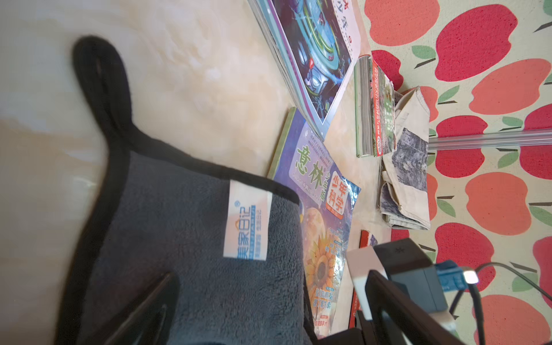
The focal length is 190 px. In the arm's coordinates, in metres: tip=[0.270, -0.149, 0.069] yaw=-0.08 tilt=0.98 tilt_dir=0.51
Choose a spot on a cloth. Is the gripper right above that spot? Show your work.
Cloth: at (194, 268)
Where the gripper would land: (230, 259)
Offset right in the image ≈ -0.019 m
Offset up in the image ≈ -0.001 m
Image right, in the arm's axes = (cos(yaw), sin(yaw)) = (cos(-0.08), sin(-0.08)) = (0.997, -0.080)
Image up, in the arm's axes = (-sin(yaw), cos(yaw)) = (0.080, 0.997)
Move = offset right × image right + offset up × image up = -0.019 × (0.997, -0.080) + (-0.001) × (0.080, 0.997) = (-0.019, 0.001) m
Target = tip + move = (0.270, -0.149) + (-0.019, 0.001) = (0.251, -0.148) m
Length of the move = √((-0.019)² + 0.001²) = 0.019 m
Lined up (within 0.02 m)? 0.019 < 0.02, so yes
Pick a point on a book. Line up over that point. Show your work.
Book: at (316, 185)
Where the gripper would land: (230, 259)
Offset right in the image ≈ 0.139 m
Offset up in the image ≈ 0.034 m
Image right, in the arm's axes = (cos(yaw), sin(yaw)) = (cos(-0.08), sin(-0.08)) = (0.997, -0.080)
Image up, in the arm's axes = (-sin(yaw), cos(yaw)) = (0.080, 0.997)
Move = offset right × image right + offset up × image up = 0.139 × (0.997, -0.080) + 0.034 × (0.080, 0.997) = (0.141, 0.023) m
Target = tip + move = (0.270, -0.149) + (0.141, 0.023) = (0.411, -0.126) m
Length of the move = √(0.141² + 0.023²) = 0.143 m
Already lined up (within 0.02 m)? 0.143 ≥ 0.02, so no
